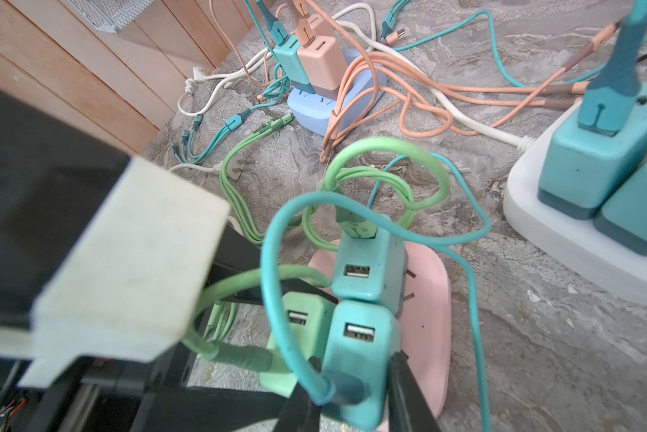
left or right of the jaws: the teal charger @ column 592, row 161 right
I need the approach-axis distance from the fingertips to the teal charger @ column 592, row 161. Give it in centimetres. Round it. 4
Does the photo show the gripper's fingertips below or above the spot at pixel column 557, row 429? above
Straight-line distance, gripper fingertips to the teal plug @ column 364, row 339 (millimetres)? 12
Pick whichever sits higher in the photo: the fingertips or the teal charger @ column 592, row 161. the teal charger @ column 592, row 161
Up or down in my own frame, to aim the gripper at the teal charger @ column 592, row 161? up
